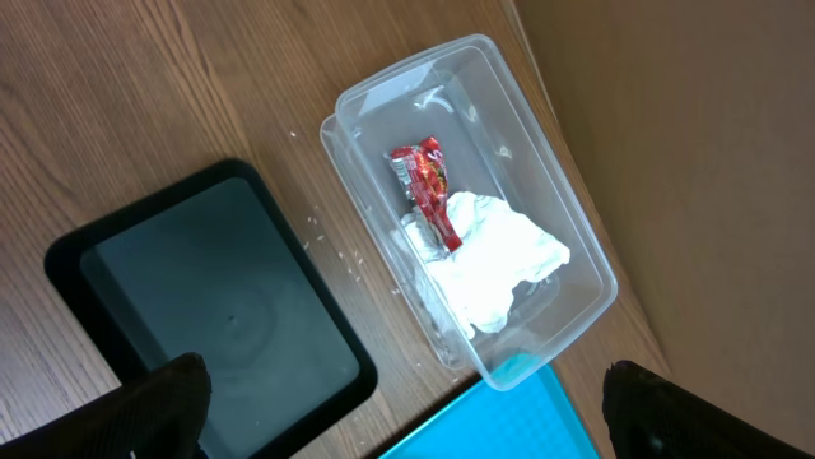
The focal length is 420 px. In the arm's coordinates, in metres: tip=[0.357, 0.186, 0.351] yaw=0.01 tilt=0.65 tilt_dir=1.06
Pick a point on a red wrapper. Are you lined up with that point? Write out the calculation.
Red wrapper: pixel (417, 160)
Where the gripper would land if it went straight down: (284, 293)
Gap right in the image ≈ 0.138 m
Gap up in the image ≈ 0.150 m
Image right, in the arm's axes = (cos(yaw), sin(yaw)) = (cos(0.01), sin(0.01)) = (1.000, 0.010)
Image up, in the arm's axes = (-sin(yaw), cos(yaw)) = (-0.010, 1.000)
Move = gap right × image right + gap up × image up = 0.138 × (1.000, 0.010) + 0.150 × (-0.010, 1.000) = (0.137, 0.151) m
Goal = tip + move = (0.357, 0.186) + (0.137, 0.151) = (0.494, 0.337) m
Length of the move = √(0.137² + 0.151²) = 0.204 m
Lined up (within 0.02 m)? 0.204 ≥ 0.02, so no
